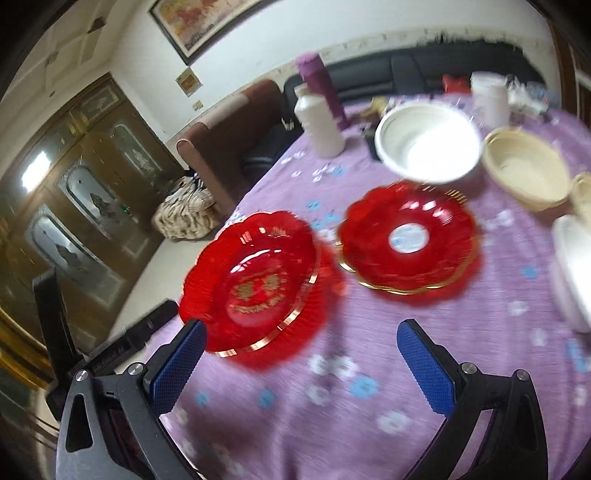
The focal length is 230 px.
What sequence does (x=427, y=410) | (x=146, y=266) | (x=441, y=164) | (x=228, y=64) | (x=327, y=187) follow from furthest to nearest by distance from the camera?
1. (x=146, y=266)
2. (x=228, y=64)
3. (x=327, y=187)
4. (x=441, y=164)
5. (x=427, y=410)

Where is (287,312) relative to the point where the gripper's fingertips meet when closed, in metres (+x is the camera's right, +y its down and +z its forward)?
(-0.017, 0.030, 0.128)

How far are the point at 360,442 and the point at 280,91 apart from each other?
6.789 ft

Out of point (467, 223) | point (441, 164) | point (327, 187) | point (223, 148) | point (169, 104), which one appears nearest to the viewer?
point (467, 223)

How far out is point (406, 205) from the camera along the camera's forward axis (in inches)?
10.43

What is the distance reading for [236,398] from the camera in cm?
21.0

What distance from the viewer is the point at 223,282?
12.92 inches

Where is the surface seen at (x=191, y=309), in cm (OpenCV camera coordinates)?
(-15.0, 7.6, 28.0)

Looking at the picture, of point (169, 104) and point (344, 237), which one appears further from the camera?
point (169, 104)

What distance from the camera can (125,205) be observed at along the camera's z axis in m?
2.27

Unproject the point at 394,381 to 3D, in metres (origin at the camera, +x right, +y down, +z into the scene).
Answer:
(0.081, 0.112, 0.166)

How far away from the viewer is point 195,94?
5.998ft

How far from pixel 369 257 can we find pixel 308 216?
131 mm

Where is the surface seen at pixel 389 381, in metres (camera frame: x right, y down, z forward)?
(0.078, 0.112, 0.167)

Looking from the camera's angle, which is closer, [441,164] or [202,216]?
[441,164]

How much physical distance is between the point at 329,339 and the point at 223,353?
0.11m

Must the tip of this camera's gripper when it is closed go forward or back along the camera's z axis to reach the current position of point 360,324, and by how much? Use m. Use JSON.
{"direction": "forward", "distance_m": 0.084}

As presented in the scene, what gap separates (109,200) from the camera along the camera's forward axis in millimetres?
2057

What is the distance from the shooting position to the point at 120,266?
7.444ft

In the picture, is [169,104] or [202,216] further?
[169,104]

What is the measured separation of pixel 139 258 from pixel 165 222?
0.88 m

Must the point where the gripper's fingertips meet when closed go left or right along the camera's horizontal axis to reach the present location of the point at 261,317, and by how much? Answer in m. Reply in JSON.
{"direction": "left", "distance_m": 0.050}

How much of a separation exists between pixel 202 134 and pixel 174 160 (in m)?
2.27

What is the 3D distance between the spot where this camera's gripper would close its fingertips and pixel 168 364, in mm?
80

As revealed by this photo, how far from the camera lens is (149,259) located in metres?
2.64

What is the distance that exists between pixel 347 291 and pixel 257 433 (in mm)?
183

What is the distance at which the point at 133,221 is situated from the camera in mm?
2403
